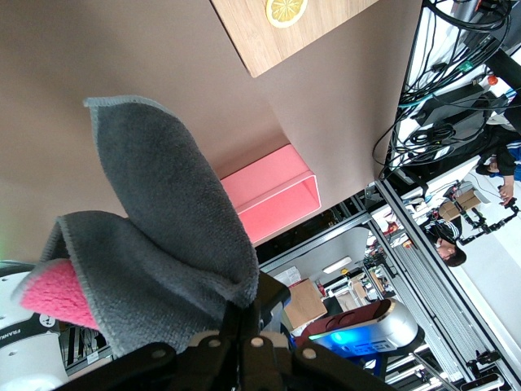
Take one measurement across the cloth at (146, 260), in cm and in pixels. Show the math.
Real span ≈ 12.9 cm
Edges: (114, 350), (192, 138)
Span in the image = √((192 - 114)² + (350 - 138)²) = 226 px
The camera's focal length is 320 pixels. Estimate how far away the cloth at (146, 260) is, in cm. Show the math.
Depth = focal length · real span / span in the image = 320 · 12.9 / 226 = 18.3 cm
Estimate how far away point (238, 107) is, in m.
0.560
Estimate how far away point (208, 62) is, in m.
0.452
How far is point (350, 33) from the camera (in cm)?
52.5
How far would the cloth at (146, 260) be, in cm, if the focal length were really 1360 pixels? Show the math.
Depth = focal length · real span / span in the image = 1360 · 12.9 / 226 = 77.6 cm
